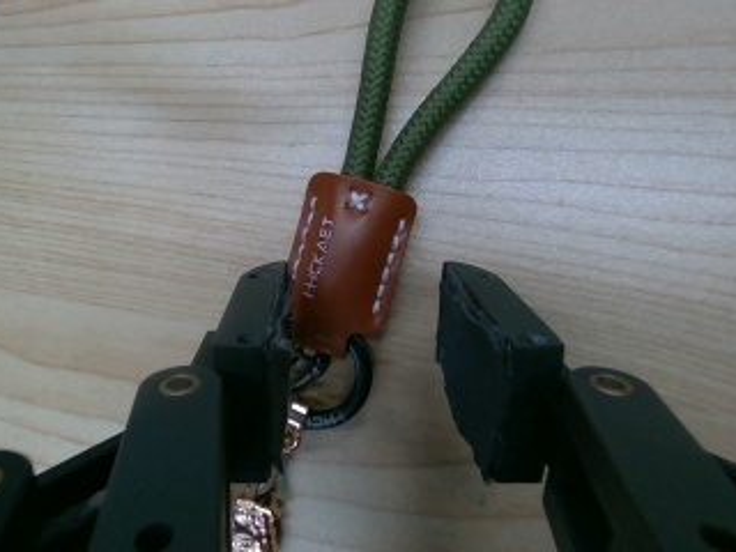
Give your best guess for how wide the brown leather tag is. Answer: It measures about 2.3 centimetres.
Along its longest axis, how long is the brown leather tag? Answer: That's around 3.8 centimetres.
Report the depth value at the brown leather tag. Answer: About 10.6 centimetres.
